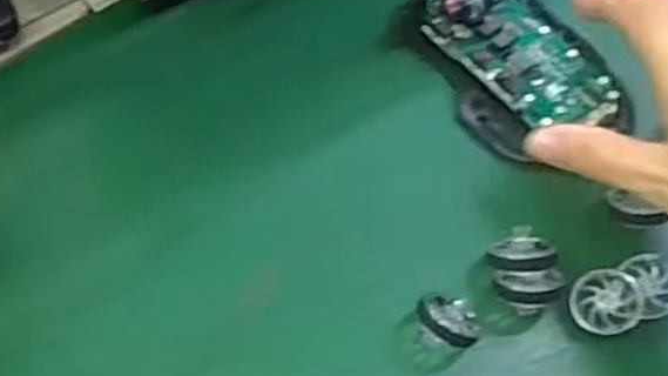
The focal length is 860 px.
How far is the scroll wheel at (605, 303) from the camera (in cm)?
34.1
